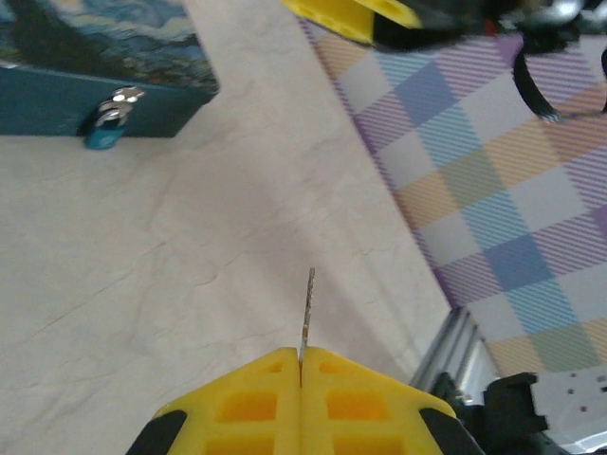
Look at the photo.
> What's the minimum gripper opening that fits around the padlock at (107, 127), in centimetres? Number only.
2.6
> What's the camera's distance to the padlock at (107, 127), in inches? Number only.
11.2
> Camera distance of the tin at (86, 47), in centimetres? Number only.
24.3
